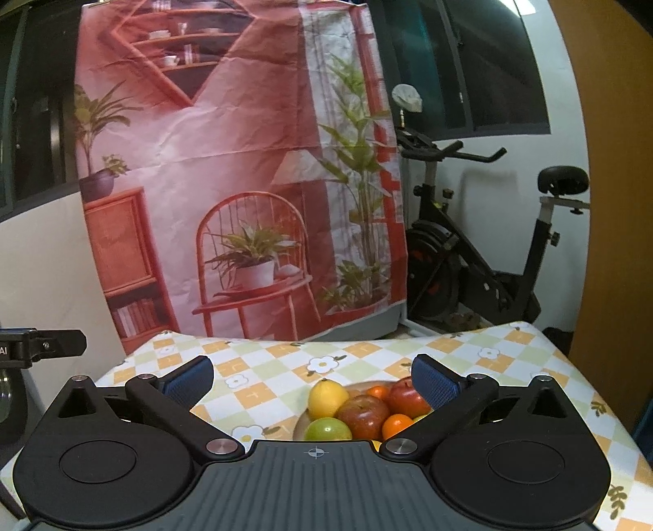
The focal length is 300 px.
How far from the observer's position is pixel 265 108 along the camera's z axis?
914mm

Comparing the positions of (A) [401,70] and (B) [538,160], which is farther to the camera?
(A) [401,70]

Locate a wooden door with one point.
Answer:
[612,204]

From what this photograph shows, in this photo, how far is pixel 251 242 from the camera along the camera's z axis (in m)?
1.008

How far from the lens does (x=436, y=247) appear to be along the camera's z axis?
1.281 metres

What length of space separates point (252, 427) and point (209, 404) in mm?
99

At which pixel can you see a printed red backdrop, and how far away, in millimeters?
(245, 184), 950 millimeters

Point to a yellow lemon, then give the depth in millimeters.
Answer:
(327, 398), 350 millimeters

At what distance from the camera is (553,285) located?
1043 millimetres

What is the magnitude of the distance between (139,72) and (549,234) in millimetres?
1473

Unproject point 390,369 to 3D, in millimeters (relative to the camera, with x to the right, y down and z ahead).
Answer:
(127, 138, 479)

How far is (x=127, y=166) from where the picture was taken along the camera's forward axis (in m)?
0.745

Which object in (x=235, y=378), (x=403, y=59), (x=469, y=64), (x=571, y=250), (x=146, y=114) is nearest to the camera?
(x=235, y=378)

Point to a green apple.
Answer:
(329, 429)

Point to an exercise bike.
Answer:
(469, 266)

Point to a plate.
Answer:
[300,429]

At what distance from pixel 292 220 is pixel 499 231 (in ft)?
3.200

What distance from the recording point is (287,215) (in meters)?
1.055

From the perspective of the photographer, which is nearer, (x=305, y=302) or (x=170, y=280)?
(x=170, y=280)

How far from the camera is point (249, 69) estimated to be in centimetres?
84.3

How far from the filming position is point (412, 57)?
4.919ft

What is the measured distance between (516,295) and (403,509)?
1216 mm

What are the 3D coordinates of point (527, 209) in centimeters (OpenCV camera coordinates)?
(94.9, -33.7, 107.8)
